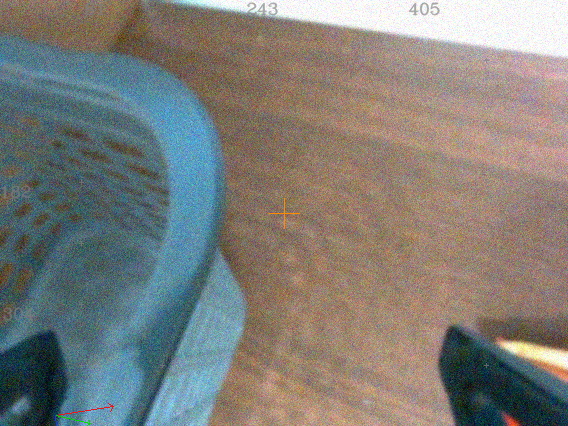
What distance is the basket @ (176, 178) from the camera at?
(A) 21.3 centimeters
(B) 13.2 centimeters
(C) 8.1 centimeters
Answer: B
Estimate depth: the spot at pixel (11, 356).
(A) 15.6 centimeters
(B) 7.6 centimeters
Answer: B
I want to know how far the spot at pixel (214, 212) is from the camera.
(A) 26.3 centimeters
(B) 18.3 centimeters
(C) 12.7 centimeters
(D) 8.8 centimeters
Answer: C
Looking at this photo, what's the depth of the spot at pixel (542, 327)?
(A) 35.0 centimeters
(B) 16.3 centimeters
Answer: A
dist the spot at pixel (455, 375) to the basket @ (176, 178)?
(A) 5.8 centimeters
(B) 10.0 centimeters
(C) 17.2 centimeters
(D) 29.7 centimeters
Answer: B
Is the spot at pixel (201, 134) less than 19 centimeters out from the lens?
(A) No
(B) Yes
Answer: B
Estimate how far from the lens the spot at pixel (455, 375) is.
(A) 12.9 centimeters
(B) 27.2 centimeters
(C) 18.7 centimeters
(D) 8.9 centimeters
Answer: D
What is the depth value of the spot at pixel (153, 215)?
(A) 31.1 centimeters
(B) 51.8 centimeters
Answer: A
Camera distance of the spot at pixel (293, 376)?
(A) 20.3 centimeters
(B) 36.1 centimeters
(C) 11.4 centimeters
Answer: B
